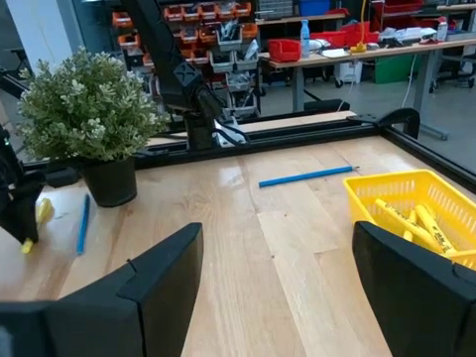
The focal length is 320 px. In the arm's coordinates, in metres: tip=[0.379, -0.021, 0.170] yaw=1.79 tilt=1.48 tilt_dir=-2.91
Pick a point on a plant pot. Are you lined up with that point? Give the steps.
Plant pot: pixel (109, 175)
Spot straight below the gripper: below the image
Offset right in the image ≈ -0.220 m
Offset up in the image ≈ 0.323 m
Image right, in the arm's axes = (cos(yaw), sin(yaw)) = (cos(1.79), sin(1.79)) = (-0.217, 0.976)
Image up, in the arm's axes = (-sin(yaw), cos(yaw)) = (-0.976, -0.217)
Move = offset right * image right + offset up * image up = -0.220 * (-0.217, 0.976) + 0.323 * (-0.976, -0.217) = (-0.268, -0.285) m
Goal = tip + move = (0.379, -0.021) + (-0.268, -0.285) = (0.111, -0.306) m
Length of the move = sqrt((-0.268)^2 + (-0.285)^2) = 0.391 m
Lined up (within 0.02 m)? 0.391 >= 0.02, so no
